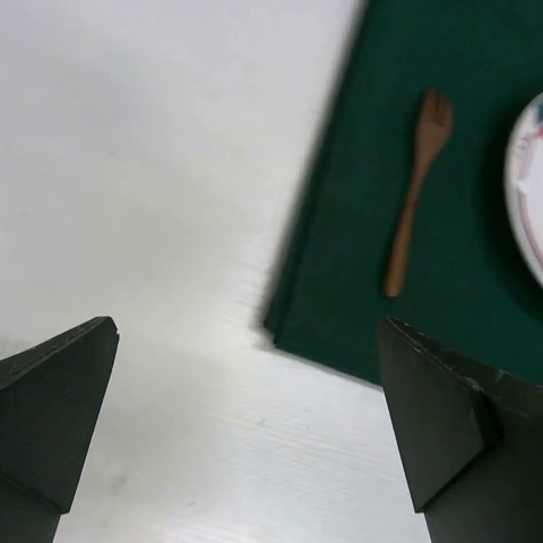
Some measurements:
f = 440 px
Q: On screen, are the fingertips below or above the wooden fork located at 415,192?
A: Below.
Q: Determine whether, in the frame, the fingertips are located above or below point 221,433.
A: Above.
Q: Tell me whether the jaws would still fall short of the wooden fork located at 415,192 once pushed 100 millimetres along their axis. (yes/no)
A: Yes.
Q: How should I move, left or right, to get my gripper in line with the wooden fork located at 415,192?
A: Right.
